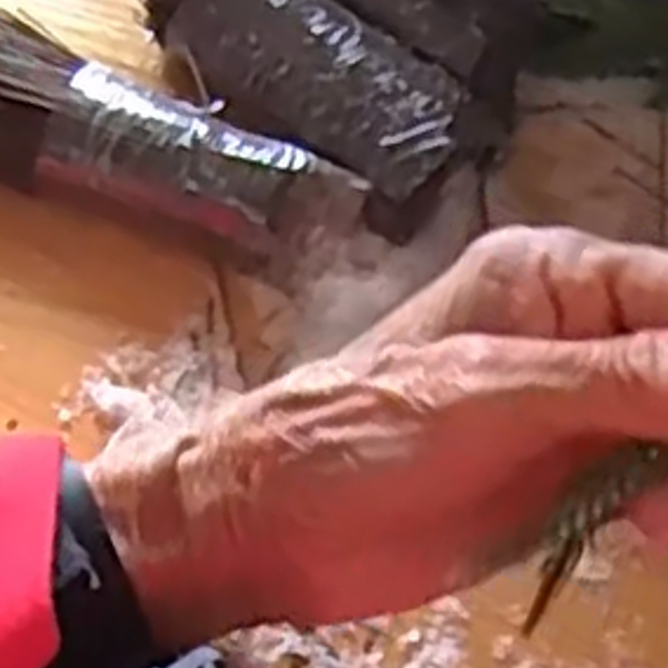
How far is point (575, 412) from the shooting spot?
28.0cm

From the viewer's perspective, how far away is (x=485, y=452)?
281mm

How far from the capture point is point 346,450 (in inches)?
11.21

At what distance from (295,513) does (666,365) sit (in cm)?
7.7

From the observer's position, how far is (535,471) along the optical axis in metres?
0.285

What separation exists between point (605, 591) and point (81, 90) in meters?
0.187

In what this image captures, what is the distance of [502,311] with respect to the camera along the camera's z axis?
0.978 ft

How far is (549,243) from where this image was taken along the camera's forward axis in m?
0.300

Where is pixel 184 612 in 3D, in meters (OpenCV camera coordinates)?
(-0.031, 0.058, 0.305)

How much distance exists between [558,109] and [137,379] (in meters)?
0.159

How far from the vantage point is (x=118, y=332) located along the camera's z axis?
380mm

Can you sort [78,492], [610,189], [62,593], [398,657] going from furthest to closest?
1. [610,189]
2. [398,657]
3. [78,492]
4. [62,593]

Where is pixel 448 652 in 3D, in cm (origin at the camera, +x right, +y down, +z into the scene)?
(2.6, 7.3, 34.4)

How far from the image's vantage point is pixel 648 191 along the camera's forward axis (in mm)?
426

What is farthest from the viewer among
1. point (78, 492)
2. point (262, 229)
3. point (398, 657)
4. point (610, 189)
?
point (610, 189)

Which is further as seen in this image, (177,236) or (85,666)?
(177,236)

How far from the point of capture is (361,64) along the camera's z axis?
40.2 centimetres

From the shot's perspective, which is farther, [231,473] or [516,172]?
[516,172]

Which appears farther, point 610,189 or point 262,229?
point 610,189

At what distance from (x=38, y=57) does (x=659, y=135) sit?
18.4 centimetres

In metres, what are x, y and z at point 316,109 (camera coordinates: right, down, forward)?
(-0.005, -0.063, 0.404)

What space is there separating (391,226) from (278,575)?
128mm

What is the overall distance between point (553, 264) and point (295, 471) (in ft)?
0.219
